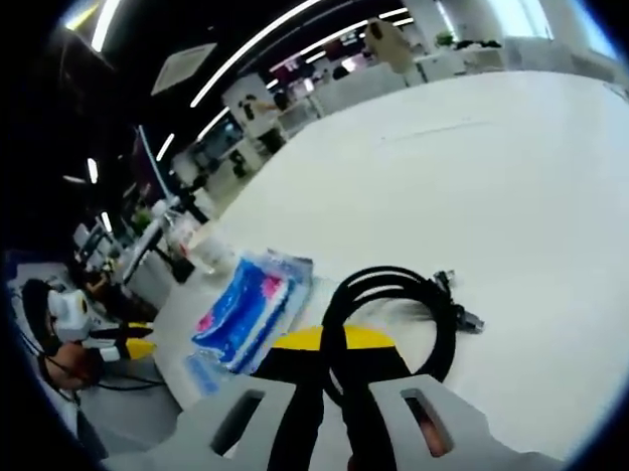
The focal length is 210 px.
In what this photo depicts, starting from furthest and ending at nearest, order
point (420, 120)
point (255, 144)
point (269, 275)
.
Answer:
point (255, 144) → point (420, 120) → point (269, 275)

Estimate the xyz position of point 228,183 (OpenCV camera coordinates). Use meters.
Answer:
(-1.695, -1.011, 3.892)

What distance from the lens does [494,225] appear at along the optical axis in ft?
0.495

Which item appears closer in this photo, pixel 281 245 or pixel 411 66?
pixel 281 245

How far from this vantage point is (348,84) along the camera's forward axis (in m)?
0.901

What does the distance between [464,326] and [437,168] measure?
8.71 inches

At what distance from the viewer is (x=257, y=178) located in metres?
0.741

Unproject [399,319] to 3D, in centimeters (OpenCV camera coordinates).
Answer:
(6.7, 6.9, 15.4)

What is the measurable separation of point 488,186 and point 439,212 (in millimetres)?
75

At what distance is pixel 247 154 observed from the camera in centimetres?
361.5

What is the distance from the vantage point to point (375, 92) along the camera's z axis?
0.876 m

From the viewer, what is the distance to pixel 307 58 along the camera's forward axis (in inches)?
104.92

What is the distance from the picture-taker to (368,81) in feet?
2.806

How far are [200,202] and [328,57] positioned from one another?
9.410 ft

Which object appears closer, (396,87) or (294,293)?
(294,293)

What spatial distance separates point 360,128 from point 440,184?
1.330 ft

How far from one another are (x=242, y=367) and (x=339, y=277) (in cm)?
14.6

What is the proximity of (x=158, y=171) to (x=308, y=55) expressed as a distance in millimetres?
3593

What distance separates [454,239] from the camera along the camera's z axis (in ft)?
0.563

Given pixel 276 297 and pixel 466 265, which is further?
pixel 276 297

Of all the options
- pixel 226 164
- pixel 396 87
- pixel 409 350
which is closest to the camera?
pixel 409 350

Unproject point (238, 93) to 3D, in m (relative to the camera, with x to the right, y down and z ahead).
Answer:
(-1.544, -2.773, 3.317)

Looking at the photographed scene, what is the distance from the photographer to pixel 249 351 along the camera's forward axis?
0.632ft
